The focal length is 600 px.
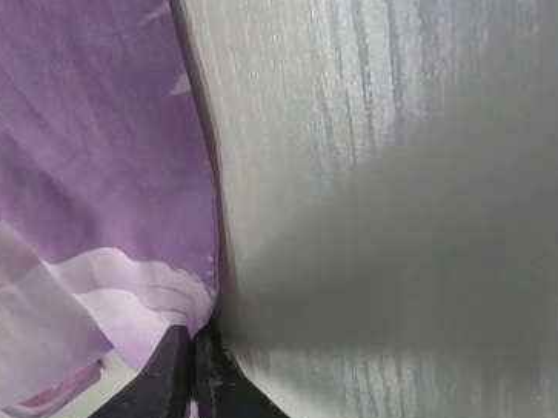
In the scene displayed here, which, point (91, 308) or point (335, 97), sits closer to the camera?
point (335, 97)

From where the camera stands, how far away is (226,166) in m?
0.10

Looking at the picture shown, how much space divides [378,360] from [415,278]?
0.02m

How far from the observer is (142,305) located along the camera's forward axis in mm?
134

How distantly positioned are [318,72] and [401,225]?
2.3 centimetres

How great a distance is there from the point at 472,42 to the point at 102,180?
0.08m

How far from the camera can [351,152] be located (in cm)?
8.4

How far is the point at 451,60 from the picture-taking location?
7.0cm

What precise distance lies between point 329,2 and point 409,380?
0.06 m

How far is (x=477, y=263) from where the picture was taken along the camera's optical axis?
0.263 feet

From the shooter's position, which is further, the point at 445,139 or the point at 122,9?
the point at 122,9

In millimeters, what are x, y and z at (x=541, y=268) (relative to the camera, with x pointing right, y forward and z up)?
(31, 75, -7)

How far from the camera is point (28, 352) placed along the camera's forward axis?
6.03 inches

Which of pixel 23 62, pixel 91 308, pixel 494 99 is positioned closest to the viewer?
pixel 494 99

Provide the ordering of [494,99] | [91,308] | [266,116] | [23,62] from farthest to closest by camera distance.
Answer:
[91,308] > [23,62] > [266,116] > [494,99]

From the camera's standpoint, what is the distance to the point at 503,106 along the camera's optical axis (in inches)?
2.70

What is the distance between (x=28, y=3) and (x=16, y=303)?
0.08m

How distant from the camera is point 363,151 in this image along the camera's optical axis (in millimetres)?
82

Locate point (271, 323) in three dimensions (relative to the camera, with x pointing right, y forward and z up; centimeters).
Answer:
(-0.2, 11.6, -2.2)

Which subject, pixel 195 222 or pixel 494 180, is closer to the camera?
pixel 494 180

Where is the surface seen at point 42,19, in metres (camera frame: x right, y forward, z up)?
(-0.041, 0.104, 0.033)

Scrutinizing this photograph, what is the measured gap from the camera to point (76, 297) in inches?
5.56
